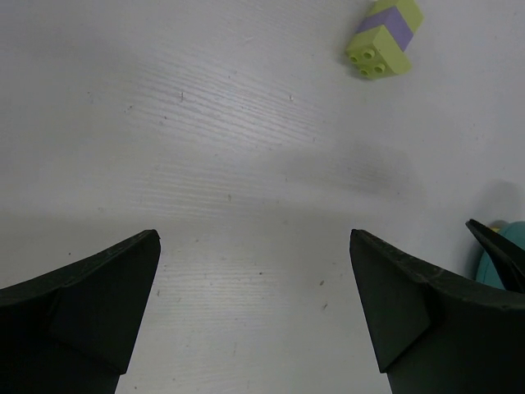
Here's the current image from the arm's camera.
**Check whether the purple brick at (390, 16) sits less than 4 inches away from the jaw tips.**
no

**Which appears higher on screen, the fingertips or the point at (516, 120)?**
The point at (516, 120) is higher in the 2D image.

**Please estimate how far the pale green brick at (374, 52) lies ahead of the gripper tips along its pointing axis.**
6.8 inches ahead.

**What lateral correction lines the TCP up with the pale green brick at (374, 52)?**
Probably 3.7 inches to the right.

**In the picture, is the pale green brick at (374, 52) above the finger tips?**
Yes.

